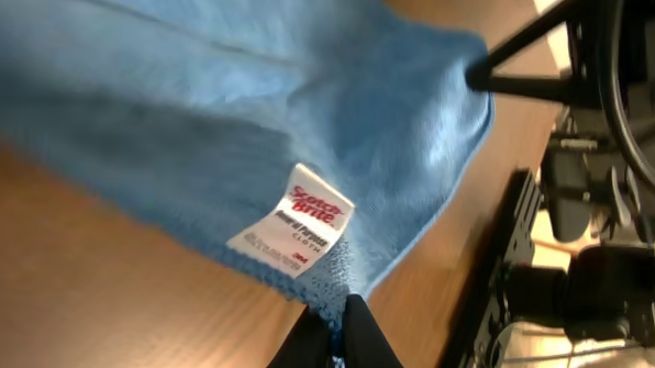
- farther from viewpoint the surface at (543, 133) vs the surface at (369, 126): the surface at (543, 133)
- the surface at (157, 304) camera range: 8.1 inches
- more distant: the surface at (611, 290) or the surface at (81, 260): the surface at (611, 290)
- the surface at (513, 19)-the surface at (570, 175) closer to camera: the surface at (513, 19)
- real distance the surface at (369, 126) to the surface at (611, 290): 11.2 inches
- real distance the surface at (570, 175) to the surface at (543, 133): 51.0 inches
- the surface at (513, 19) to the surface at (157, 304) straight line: 26.7 inches
